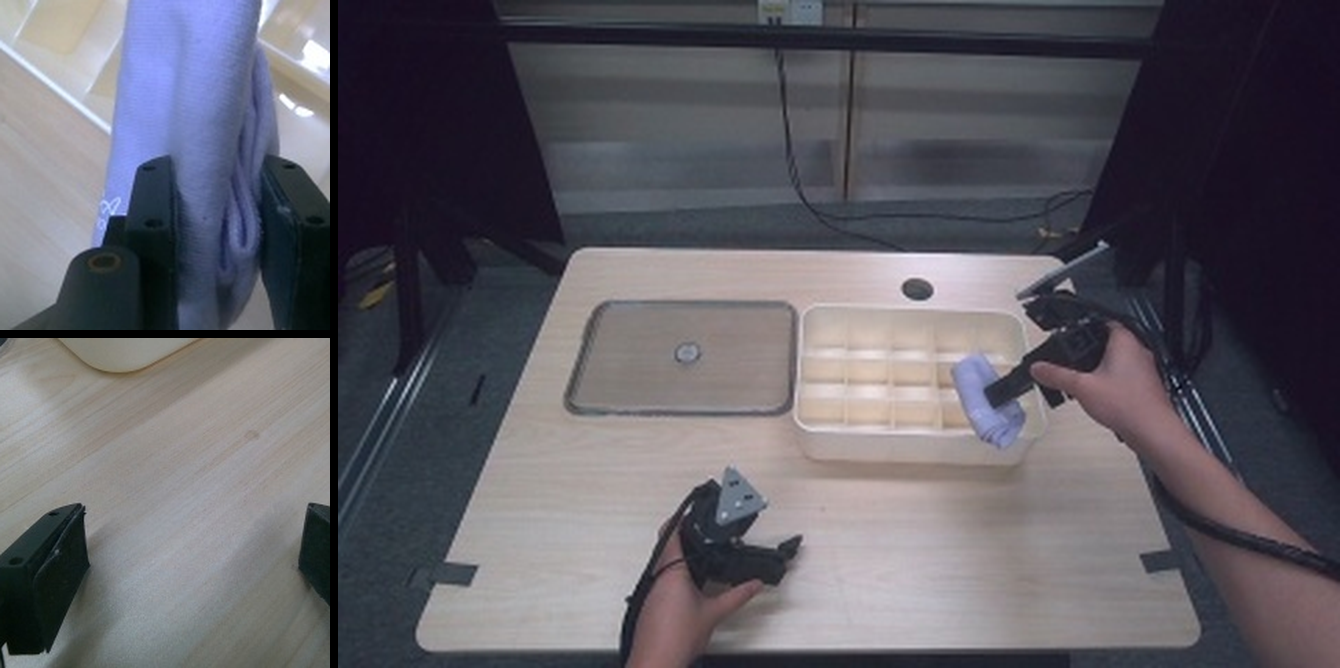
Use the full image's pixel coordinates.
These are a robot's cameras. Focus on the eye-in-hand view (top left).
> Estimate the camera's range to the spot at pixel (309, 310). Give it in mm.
About 76 millimeters.
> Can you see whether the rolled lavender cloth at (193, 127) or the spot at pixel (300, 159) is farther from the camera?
The spot at pixel (300, 159).
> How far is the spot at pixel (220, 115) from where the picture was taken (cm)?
About 8.5 centimeters.
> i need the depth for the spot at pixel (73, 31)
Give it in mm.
About 269 millimeters.
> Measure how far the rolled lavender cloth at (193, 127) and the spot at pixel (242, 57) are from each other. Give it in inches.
About 0.7 inches.
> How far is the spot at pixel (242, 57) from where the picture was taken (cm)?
About 8.5 centimeters.
